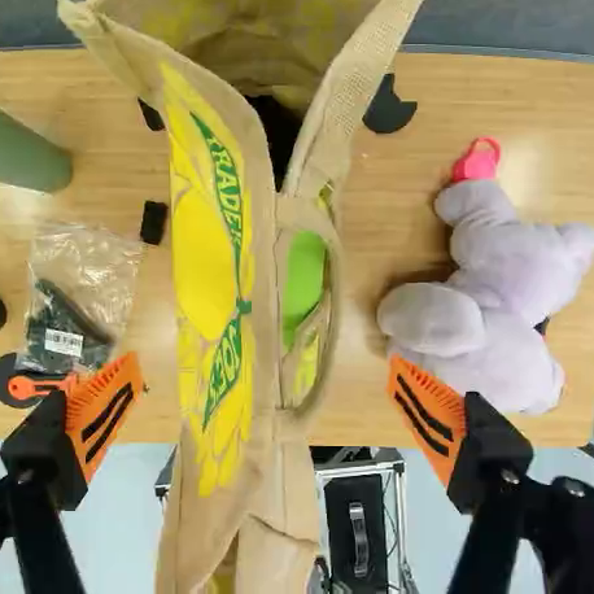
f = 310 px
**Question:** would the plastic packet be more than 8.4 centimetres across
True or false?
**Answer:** True.

